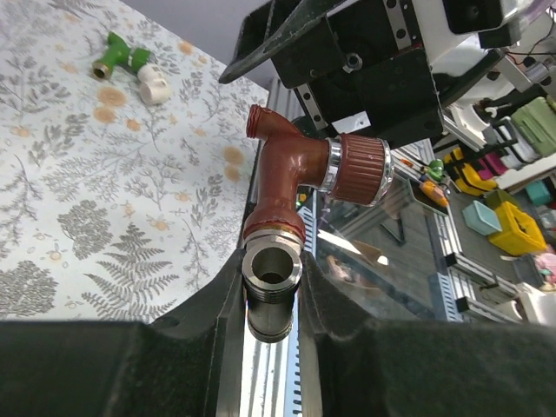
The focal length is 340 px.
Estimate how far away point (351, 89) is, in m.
0.26
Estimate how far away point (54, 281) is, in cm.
34.0
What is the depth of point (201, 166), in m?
0.53
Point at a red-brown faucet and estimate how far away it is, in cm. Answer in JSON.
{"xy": [350, 167], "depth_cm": 17.1}
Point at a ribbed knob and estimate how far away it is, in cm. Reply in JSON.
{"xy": [366, 173], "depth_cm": 17.2}
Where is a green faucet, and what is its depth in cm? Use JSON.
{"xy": [118, 54], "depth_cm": 51.7}
